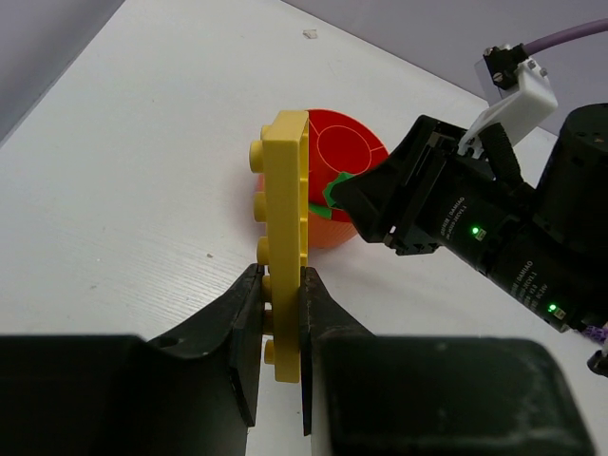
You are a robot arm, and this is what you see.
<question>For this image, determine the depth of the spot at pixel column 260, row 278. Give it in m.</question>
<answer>0.13 metres</answer>
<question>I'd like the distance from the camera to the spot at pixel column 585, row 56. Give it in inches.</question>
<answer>24 inches</answer>
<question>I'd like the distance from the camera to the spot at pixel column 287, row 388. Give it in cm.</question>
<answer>39 centimetres</answer>
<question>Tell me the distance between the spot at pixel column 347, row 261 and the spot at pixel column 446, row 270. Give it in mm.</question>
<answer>150 millimetres</answer>
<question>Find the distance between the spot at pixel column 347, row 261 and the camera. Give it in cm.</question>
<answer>47 centimetres</answer>
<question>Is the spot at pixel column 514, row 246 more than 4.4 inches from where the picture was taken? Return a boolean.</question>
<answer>true</answer>
